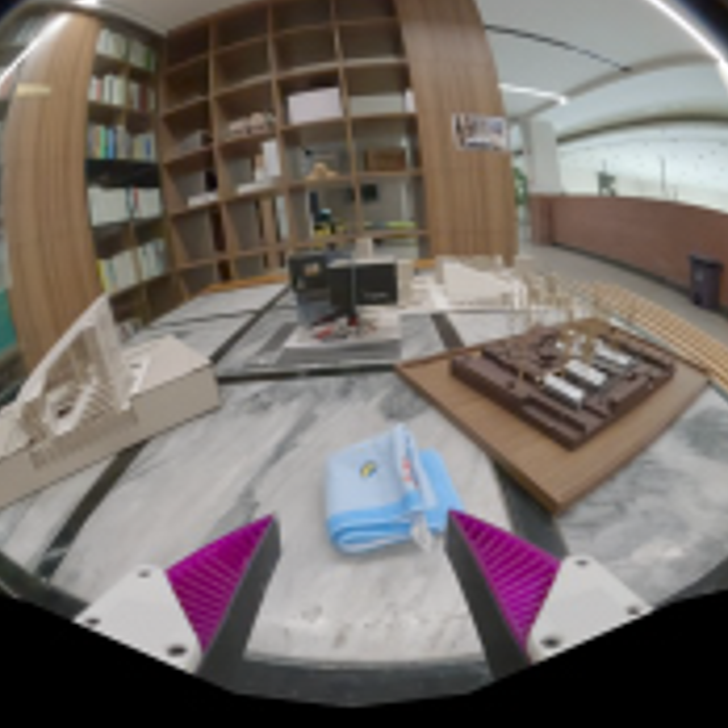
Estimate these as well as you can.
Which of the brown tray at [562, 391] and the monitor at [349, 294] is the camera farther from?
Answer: The monitor.
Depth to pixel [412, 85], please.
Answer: 223 cm.
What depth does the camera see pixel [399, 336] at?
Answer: 87 cm.
